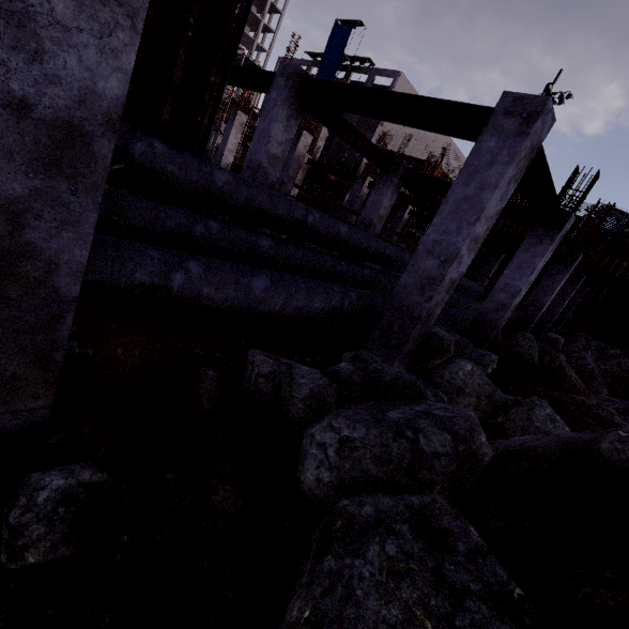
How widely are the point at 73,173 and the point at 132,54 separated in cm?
57

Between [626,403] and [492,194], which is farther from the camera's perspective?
[626,403]

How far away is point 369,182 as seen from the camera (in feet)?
59.0

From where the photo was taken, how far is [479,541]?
59.5 inches

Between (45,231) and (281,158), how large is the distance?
23.7 feet

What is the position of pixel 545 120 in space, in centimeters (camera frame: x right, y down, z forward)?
(298, -251, 449)

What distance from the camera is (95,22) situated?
52.8 inches

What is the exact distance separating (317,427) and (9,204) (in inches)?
79.0

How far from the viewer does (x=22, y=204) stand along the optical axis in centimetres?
146

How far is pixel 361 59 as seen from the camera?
42.8m

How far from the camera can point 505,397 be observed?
541 centimetres

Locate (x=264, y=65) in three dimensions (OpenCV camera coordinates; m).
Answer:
(-11.43, -57.09, 79.45)

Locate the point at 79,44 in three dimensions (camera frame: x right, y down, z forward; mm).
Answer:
(-914, -1051, 1341)

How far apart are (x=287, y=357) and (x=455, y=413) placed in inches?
113

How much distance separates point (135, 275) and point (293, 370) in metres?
1.82

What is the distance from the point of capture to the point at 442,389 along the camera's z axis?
5.40 m

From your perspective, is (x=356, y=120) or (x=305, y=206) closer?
(x=305, y=206)

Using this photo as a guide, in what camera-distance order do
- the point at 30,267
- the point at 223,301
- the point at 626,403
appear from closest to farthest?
the point at 30,267, the point at 223,301, the point at 626,403

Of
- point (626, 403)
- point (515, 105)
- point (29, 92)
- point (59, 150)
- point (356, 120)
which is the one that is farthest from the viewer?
point (356, 120)

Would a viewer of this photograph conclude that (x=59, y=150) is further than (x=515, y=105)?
No

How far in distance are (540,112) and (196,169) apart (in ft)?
14.9

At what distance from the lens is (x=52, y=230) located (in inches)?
62.2

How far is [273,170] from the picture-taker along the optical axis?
802 cm
